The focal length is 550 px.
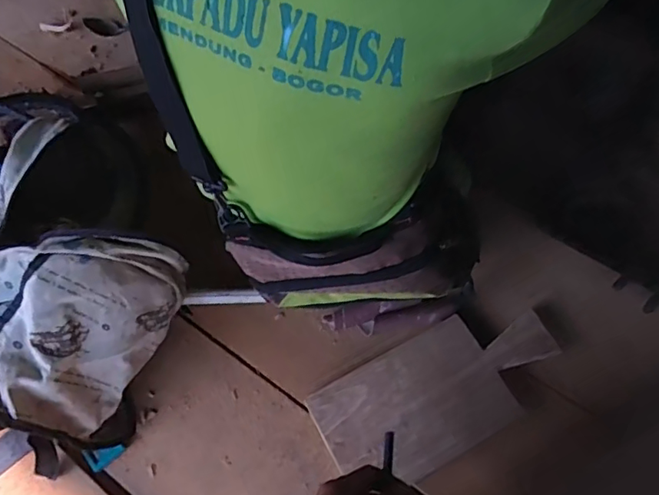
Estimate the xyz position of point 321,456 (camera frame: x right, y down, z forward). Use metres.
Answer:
(-0.009, 0.237, 0.628)

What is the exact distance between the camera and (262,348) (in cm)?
69.7

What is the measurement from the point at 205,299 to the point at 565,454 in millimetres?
470

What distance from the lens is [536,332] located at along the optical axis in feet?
2.209

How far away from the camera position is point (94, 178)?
2.402 ft

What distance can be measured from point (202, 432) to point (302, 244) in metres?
0.279

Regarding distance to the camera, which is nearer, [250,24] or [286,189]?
[250,24]

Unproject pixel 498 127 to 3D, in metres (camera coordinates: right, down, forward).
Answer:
(0.297, -0.212, 0.972)

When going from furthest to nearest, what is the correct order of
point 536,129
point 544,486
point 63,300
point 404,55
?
point 536,129, point 544,486, point 63,300, point 404,55

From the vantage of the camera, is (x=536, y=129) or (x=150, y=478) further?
(x=536, y=129)

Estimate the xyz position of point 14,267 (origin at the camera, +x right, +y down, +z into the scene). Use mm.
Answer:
(-310, 20, 543)

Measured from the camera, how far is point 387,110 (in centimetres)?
37.9

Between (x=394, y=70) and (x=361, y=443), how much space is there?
1.432ft

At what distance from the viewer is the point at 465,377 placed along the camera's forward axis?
65.8cm

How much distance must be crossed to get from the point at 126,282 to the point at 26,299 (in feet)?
0.304

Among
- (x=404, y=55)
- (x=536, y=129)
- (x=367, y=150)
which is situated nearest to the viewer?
(x=404, y=55)

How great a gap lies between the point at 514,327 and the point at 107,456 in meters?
0.507

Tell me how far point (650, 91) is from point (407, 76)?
758 millimetres

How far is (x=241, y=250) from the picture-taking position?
0.565 m

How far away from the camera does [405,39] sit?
13.38 inches

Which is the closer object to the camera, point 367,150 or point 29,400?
point 367,150

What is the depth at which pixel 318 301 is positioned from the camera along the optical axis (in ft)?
2.078

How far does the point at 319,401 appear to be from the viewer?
0.645 m
